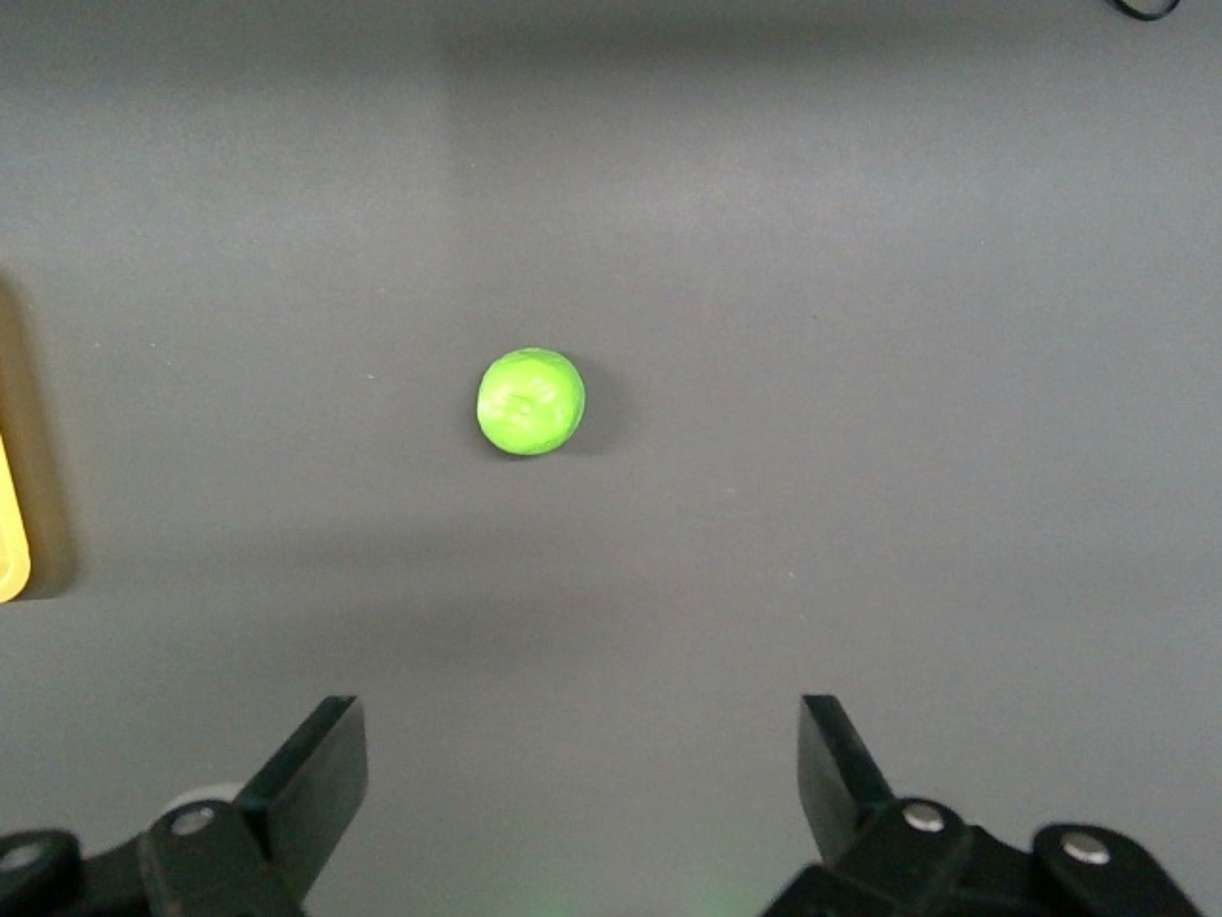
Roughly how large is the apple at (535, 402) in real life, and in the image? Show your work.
Actual span ≈ 7.5 cm
Edges: (476, 402), (585, 402)
Span in the image = 585 - 476 = 109 px
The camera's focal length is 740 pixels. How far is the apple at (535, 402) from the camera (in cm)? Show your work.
Depth = focal length * actual span / span in the image = 740 * 7.5 / 109 = 50.9 cm
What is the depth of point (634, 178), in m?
0.533
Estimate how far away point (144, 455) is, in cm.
57.2
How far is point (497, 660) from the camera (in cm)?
60.8
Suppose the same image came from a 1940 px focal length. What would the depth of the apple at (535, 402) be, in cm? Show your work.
Depth = focal length * actual span / span in the image = 1940 * 7.5 / 109 = 133.5 cm
